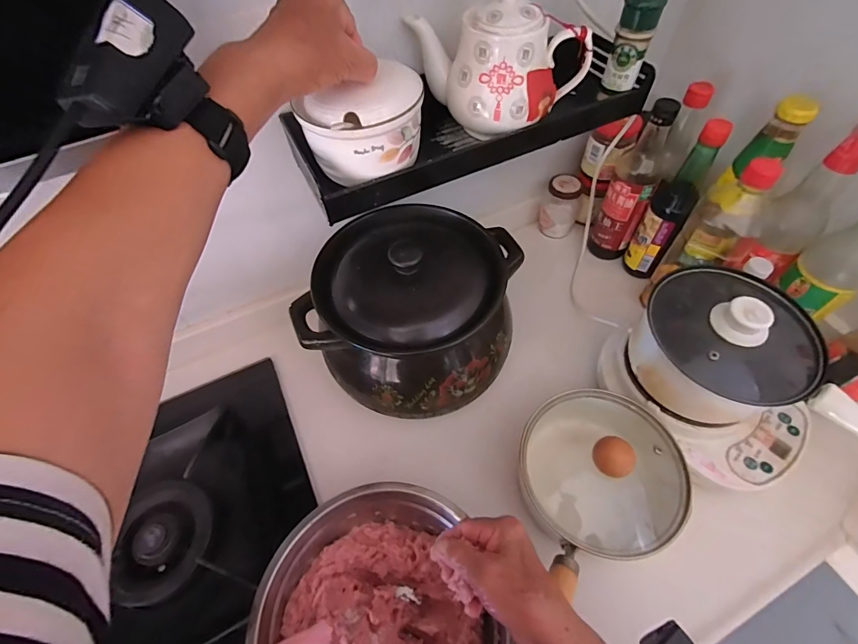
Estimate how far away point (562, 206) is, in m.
0.660
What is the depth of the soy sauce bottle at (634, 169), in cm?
59.4
